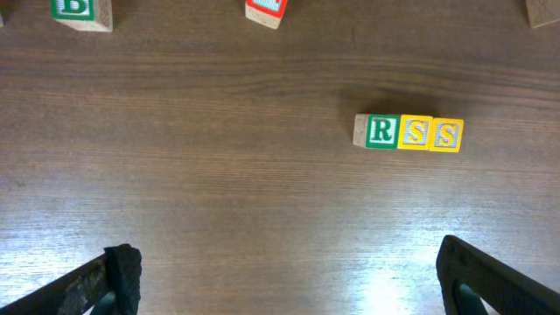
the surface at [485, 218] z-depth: 12.2 in.
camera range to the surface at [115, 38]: 9.6 in.
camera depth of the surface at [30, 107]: 9.7 in.
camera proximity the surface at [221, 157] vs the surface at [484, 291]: The surface at [484, 291].
